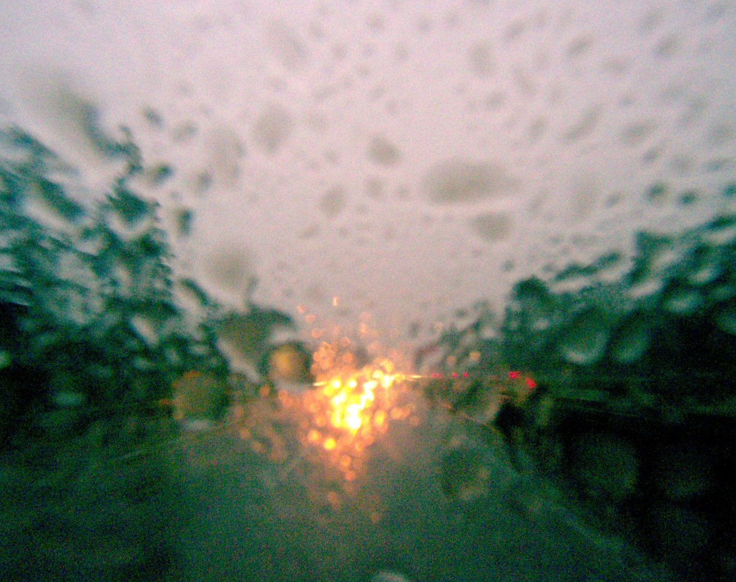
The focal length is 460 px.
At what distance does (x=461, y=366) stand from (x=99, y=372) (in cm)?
4830

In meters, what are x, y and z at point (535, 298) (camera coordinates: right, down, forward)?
(28.70, 1.77, 78.27)

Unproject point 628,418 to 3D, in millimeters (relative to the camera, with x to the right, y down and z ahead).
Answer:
(4753, 2318, 7865)

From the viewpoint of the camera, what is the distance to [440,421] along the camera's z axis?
14.7 m

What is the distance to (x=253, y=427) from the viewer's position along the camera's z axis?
1513 cm

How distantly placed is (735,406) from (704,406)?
510mm

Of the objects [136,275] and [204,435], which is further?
[136,275]

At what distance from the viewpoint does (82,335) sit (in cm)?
4252

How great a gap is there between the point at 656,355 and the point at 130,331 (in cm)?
6276

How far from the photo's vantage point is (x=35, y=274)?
48232 mm

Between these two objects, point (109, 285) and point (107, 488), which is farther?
point (109, 285)

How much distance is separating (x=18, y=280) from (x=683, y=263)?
6452 centimetres

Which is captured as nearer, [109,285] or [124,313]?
[124,313]

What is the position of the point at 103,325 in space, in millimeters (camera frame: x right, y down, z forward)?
(-28139, 4077, 49633)

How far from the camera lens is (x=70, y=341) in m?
42.5

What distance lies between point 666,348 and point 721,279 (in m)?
7.79

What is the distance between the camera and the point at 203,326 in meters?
49.6

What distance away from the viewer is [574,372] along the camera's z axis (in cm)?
6711

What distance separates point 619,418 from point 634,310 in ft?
217

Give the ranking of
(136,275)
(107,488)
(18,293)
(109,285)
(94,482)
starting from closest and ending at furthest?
(107,488) < (94,482) < (18,293) < (136,275) < (109,285)

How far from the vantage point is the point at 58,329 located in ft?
159

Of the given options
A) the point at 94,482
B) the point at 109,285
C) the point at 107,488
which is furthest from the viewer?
the point at 109,285

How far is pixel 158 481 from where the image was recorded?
725cm
